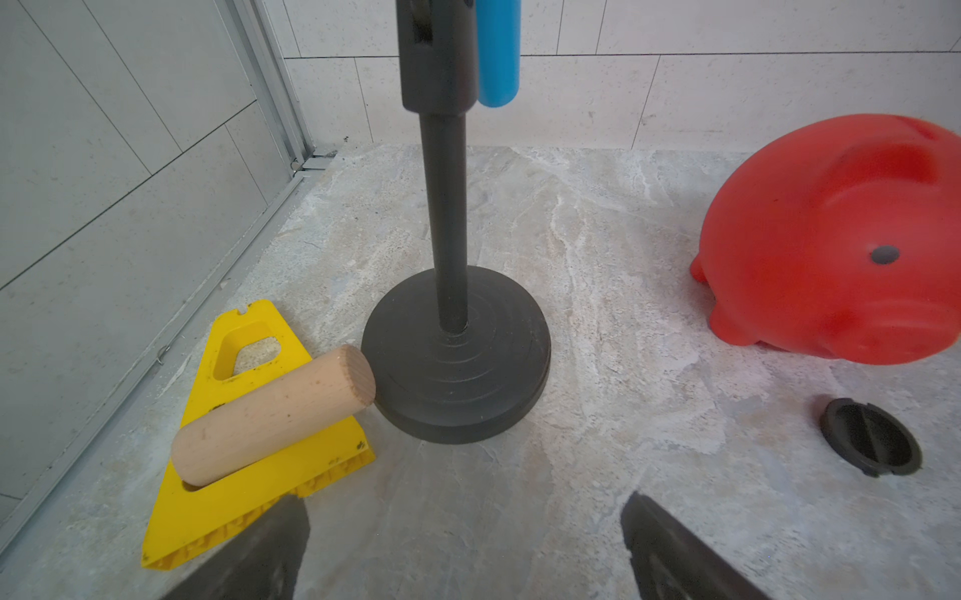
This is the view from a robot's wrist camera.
Q1. If this photo were printed on thin paper and viewed from the front, which side would the yellow triangular toy be on, left or right?
A1. Left

Q2. Which vertical line of a 3x3 composition grid lies closer to the yellow triangular toy: right or left?
A2. Left

Q3. To get the wooden dowel farther from the gripper, should someone slide it left or right in the camera image?
A3. Left

Q4. For the wooden dowel to switch to the other side of the gripper, must it move right or left in the camera's view?
A4. Right

